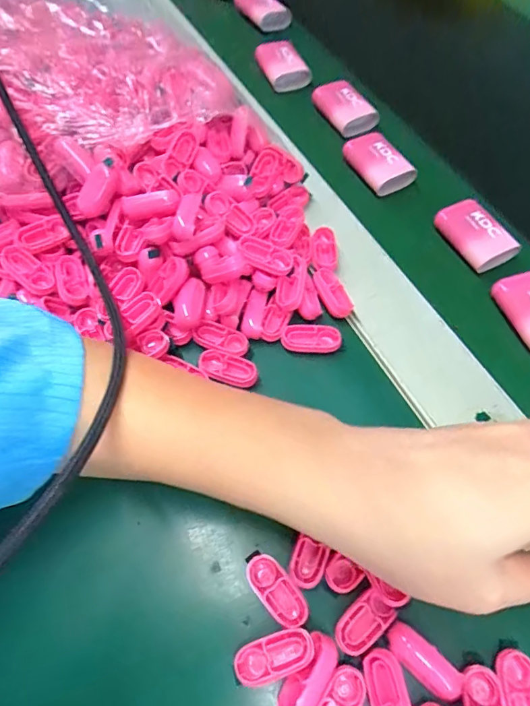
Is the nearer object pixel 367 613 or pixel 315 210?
pixel 367 613

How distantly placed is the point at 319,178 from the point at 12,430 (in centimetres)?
24.9

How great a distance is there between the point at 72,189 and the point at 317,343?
17.3 centimetres

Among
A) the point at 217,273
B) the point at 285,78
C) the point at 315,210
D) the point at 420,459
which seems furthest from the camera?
the point at 285,78

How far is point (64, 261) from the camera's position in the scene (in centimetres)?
27.7

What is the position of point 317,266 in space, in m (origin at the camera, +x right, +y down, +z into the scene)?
(0.033, -0.054, 0.290)

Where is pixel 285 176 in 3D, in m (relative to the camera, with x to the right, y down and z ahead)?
(0.014, -0.121, 0.319)

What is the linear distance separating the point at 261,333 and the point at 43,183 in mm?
159

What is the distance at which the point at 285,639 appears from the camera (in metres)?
0.201

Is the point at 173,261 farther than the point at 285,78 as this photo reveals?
No

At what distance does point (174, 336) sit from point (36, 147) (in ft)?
0.461

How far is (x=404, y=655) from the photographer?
0.197m

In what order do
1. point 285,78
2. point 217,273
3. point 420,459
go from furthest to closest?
point 285,78 → point 217,273 → point 420,459

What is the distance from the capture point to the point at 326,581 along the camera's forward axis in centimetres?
21.7

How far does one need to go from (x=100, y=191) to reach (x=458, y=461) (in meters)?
0.233

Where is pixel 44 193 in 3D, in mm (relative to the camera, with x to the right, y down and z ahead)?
(-132, -96, 279)

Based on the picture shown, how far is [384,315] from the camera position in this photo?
0.944 ft

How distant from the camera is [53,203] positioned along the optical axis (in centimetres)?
28.4

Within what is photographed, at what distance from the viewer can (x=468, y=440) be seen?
0.553 feet

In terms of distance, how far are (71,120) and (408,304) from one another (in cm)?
22.9

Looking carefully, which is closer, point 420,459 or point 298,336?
point 420,459

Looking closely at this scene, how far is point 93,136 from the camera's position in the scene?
26.6 centimetres

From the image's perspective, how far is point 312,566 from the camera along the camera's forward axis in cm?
21.6
